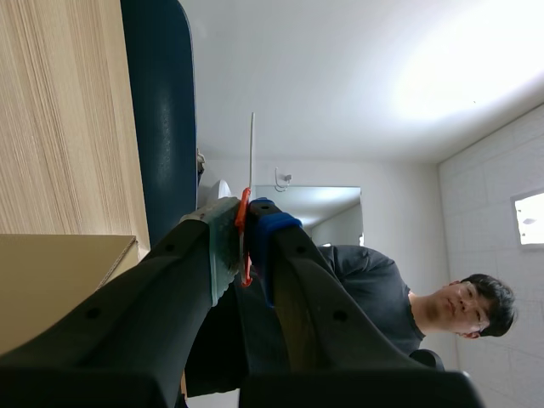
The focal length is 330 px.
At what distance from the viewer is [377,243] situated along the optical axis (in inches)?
108.23

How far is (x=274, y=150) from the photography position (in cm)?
267.2

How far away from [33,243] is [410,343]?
1076 mm

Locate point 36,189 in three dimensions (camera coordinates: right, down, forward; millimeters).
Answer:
(-198, -10, 269)

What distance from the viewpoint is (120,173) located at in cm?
44.8

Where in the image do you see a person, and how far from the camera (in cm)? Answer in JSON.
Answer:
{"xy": [425, 306], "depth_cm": 101.9}

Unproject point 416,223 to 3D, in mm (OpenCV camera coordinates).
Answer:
(1156, 179, 2761)

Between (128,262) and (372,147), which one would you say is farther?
(372,147)

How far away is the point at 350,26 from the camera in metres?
1.337

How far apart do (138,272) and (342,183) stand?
111.61 inches

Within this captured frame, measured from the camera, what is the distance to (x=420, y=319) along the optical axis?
102.2 cm

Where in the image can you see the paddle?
(252, 149)

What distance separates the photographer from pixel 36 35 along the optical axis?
0.865ft

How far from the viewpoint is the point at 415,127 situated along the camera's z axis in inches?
86.51

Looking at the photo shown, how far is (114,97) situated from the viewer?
1.376 feet

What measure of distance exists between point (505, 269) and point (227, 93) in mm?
2032

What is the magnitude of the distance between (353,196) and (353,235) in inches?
13.24

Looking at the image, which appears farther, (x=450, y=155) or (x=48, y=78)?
(x=450, y=155)

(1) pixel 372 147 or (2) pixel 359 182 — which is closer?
(1) pixel 372 147
